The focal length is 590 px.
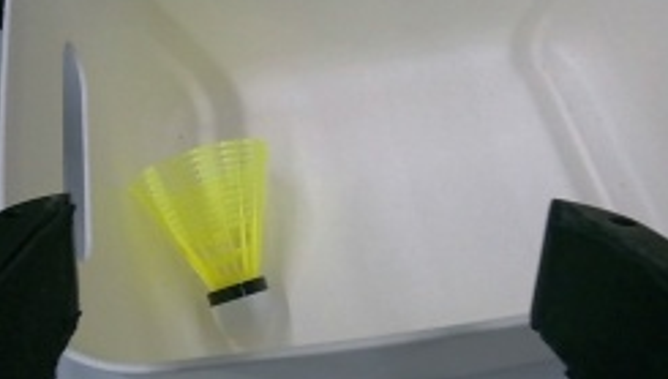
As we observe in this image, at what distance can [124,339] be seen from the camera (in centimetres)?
18.7

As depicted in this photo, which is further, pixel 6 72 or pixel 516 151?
pixel 516 151

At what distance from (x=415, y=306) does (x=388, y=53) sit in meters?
0.136

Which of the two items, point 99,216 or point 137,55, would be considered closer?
point 99,216

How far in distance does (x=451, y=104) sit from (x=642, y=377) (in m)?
0.251

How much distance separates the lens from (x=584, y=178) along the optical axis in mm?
310

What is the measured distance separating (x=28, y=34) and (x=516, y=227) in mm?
229

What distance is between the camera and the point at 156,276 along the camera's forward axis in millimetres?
240

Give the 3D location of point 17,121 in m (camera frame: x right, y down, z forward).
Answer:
(-0.084, -0.018, 0.148)

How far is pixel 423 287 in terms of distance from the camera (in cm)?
28.2

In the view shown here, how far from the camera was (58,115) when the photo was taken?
17.8 centimetres

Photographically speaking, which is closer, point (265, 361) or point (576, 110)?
point (265, 361)

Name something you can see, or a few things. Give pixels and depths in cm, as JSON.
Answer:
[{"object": "yellow shuttlecock", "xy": [219, 227], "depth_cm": 24.3}]

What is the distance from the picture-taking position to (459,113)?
323mm

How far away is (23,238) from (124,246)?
0.148m

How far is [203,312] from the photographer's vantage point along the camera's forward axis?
0.867ft

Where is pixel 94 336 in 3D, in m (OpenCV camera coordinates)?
(-0.067, 0.041, 0.158)

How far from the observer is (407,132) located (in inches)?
12.47
